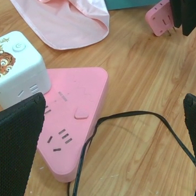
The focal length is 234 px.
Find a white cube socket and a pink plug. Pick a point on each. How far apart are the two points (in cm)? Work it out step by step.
White cube socket: pixel (8, 66), depth ≈ 22.0 cm
Pink plug: pixel (160, 16), depth ≈ 42.9 cm
Difference across the image ≈ 20.8 cm
Depth difference = 42.9 − 22.0 = 20.9 cm
Total distance = √(difference across the image² + depth difference²) = √(20.8² + 20.9²) = 29.5 cm
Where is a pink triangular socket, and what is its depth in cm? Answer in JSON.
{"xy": [78, 109], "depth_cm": 25.8}
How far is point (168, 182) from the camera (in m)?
0.265
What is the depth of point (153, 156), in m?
0.284
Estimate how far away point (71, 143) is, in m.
0.237
